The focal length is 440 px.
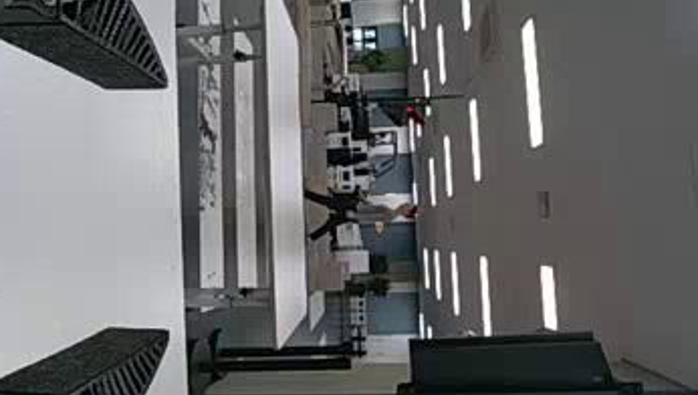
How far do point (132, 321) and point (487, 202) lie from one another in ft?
21.053

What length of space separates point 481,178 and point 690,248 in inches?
173.45

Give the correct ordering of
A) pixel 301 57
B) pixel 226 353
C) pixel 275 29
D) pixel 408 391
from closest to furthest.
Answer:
pixel 275 29 → pixel 408 391 → pixel 226 353 → pixel 301 57

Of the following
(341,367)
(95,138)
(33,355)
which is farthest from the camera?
(341,367)

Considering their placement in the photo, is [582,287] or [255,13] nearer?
[582,287]

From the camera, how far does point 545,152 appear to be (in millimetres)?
4295

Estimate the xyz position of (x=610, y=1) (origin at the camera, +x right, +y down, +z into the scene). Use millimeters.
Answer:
(1778, -1343, 3091)

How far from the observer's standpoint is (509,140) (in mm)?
5337

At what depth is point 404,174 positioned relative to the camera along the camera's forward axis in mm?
10159

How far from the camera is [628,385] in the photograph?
1558mm

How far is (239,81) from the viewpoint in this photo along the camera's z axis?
3584 millimetres

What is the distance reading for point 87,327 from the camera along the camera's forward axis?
0.428m

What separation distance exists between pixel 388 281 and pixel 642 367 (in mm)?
8589

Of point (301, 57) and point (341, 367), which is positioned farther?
point (301, 57)

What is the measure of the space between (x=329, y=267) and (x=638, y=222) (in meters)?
4.883

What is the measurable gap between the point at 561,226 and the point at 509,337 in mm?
2572

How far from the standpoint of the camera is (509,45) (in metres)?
5.222

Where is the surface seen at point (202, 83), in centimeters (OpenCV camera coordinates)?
(-94.8, -73.8, 279.6)

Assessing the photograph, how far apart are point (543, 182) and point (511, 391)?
315.9 cm

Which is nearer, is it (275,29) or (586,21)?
(275,29)

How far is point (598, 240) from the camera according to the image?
333.5cm

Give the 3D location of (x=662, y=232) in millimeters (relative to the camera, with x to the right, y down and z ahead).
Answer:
(1807, 205, 2607)

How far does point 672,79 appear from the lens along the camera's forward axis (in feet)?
8.147
